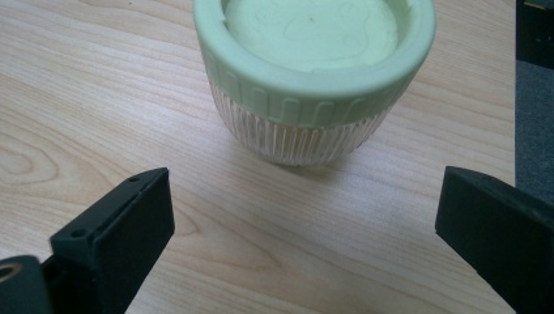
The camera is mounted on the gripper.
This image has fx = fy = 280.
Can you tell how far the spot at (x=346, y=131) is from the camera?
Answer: Estimated at 9.6 cm.
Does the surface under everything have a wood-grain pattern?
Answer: Yes, the surface has a light wood-grain pattern.
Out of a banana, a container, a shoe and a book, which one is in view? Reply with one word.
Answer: Container
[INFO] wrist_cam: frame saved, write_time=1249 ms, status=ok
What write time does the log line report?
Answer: 1249 ms
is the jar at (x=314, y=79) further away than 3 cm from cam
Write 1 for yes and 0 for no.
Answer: 1
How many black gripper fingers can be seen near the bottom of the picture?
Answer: There are two black gripper fingers.
